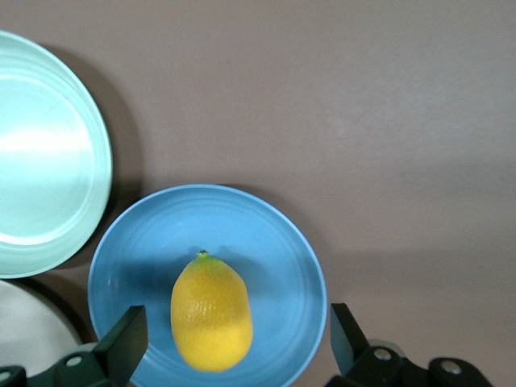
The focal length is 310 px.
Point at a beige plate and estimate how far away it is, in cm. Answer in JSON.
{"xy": [28, 339], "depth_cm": 28.0}
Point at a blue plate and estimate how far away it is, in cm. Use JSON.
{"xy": [266, 242], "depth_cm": 25.5}
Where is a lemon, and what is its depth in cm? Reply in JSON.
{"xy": [210, 313], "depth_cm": 21.1}
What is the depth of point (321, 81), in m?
0.25
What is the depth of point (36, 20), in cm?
25.6
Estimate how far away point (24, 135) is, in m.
0.26
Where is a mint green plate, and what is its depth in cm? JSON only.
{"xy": [49, 152], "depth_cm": 26.0}
